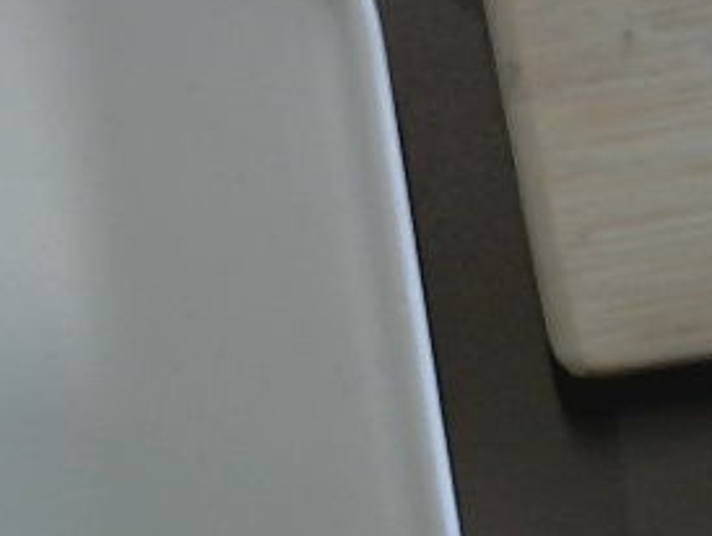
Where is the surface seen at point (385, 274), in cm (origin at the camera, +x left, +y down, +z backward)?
(-0.4, 0.1, -15.7)

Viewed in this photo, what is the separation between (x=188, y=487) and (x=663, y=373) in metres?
0.065

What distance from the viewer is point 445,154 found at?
15.9 centimetres

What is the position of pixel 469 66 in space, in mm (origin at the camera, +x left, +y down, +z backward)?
(-15, -27, -157)

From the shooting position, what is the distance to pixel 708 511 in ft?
0.529

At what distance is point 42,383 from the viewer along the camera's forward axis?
0.165m

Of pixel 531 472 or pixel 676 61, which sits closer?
pixel 676 61

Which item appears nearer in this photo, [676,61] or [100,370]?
[676,61]

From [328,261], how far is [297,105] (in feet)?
0.069

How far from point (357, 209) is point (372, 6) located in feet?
0.088

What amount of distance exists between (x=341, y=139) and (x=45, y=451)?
5.8 cm

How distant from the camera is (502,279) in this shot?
0.160 metres

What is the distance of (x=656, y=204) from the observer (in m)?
0.141

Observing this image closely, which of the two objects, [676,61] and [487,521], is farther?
[487,521]

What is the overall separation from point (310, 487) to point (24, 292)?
0.046m

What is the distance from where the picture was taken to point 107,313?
0.163 m

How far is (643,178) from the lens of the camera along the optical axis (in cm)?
14.1

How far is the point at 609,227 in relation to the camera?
14.2 centimetres

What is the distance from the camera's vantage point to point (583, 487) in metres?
0.162

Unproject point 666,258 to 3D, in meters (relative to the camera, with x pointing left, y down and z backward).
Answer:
(-0.036, -0.001, -0.142)

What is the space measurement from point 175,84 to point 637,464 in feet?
0.259
